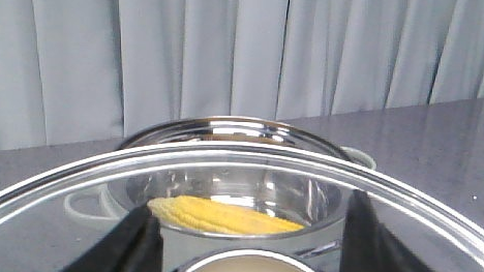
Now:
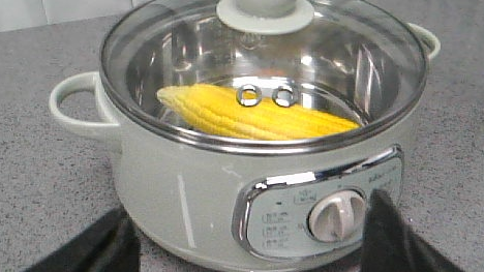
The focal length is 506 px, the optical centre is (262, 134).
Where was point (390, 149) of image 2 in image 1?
[333, 243]
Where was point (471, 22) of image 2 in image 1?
[412, 156]
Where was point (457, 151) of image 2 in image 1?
hidden
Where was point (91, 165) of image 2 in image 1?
hidden
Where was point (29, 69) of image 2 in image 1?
hidden
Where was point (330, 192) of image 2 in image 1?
out of view
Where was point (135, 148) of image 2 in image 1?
hidden
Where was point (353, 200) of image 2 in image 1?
out of view
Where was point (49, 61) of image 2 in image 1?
hidden
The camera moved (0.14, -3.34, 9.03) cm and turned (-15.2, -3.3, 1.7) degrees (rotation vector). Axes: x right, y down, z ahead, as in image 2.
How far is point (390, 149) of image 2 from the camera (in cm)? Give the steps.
In image 1: (333, 243)
Lens distortion: small
With the camera's turn undone = (333, 243) rotated by (15.2, 3.3, -1.7) degrees = (363, 105)
Shift in y = 105 - 149 = -44 px
Pixels from centre = 105 - 134 = -29 px
Depth = (focal length * move down - pixels from centre * move ahead) / shift = (506 * (-3.34) - (-29) * 9.03) / (-44) = (-1690.04 - (-261.87)) / (-44) = -1428.17 / (-44) = 32.5 cm
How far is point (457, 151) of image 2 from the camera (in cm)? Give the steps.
In image 1: hidden, so can't triangulate
Depth by eye: about 49.9 cm
